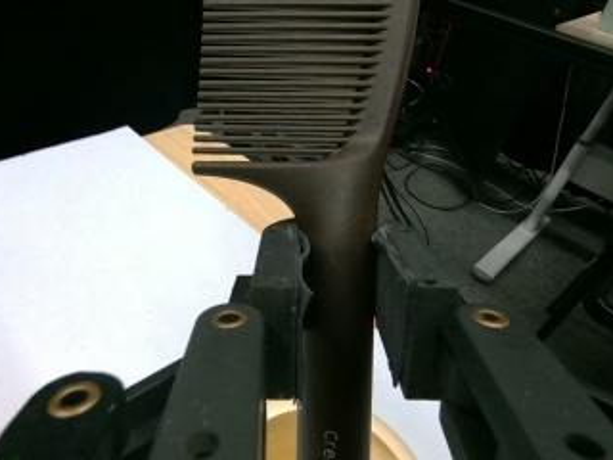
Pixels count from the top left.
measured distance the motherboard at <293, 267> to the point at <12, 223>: not visible
the point at <48, 102> observed depth: 20 inches
the dark brown comb at <318, 115> distance from viewpoint: 3 inches
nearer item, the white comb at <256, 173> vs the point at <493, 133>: not visible
the point at <460, 125> distance from viewpoint: 66 inches
